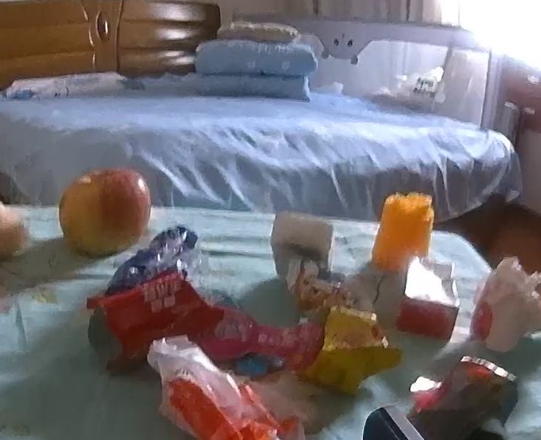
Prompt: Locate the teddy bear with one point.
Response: The camera can't see the teddy bear from here.

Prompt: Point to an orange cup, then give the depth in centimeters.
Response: (404, 227), 41.9 cm

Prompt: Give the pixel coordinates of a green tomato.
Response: I can't see the green tomato here.

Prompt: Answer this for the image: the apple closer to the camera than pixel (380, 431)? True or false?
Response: False

